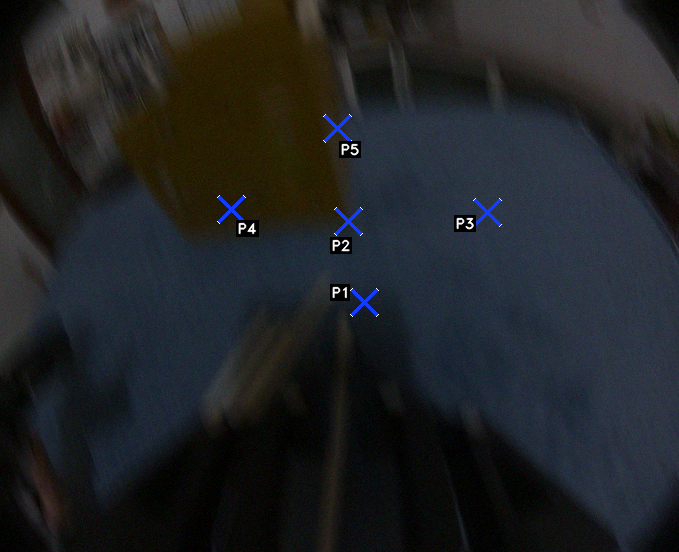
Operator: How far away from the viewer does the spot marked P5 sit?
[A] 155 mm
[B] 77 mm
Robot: A
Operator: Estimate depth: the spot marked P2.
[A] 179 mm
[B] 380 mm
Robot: A
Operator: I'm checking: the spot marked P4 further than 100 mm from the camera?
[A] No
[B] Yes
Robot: B
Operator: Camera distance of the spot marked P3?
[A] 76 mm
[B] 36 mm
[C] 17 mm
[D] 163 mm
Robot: D
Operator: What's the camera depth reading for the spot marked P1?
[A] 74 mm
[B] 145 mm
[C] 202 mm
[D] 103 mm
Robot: B
